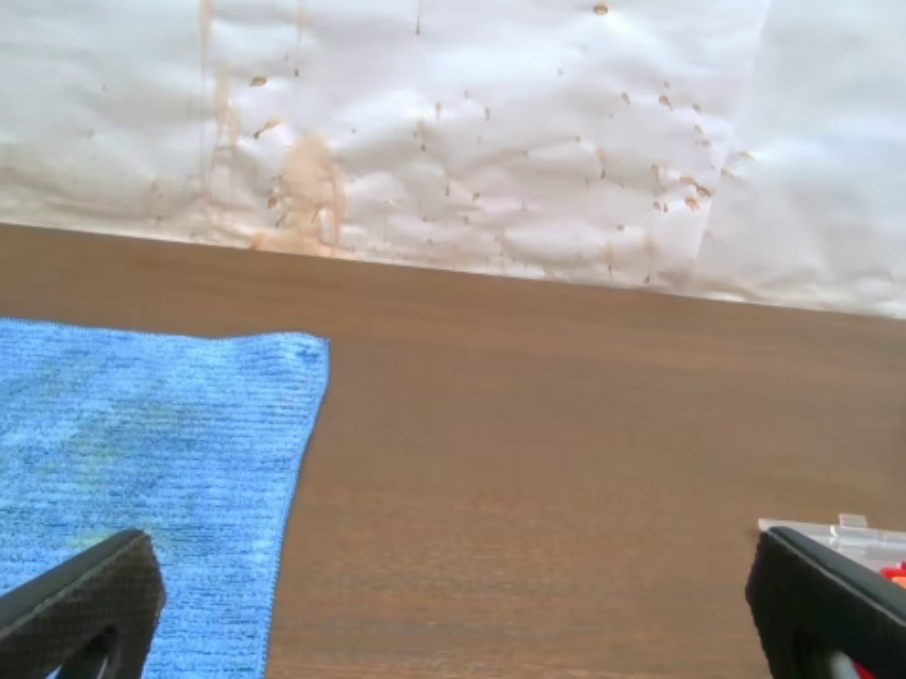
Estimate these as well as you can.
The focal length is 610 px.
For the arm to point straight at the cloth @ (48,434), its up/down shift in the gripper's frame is 13.0 cm down.
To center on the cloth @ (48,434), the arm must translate left.
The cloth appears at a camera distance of 35.0 cm.
